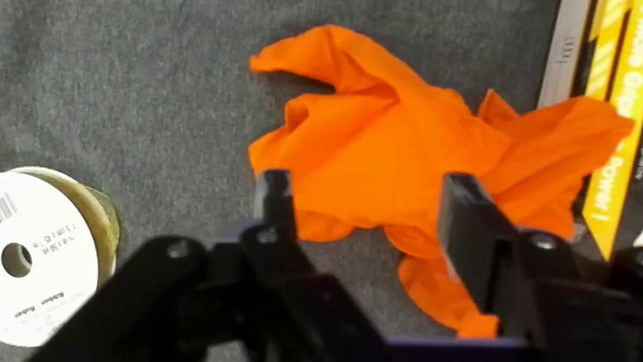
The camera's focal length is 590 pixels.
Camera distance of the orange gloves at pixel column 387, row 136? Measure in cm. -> 24.2
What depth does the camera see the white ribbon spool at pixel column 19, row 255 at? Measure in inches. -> 12.9
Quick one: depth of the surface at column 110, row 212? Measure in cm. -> 33.2
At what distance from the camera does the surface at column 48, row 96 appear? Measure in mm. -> 324
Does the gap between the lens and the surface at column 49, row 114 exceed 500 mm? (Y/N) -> N
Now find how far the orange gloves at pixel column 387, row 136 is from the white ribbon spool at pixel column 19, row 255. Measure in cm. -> 22.7
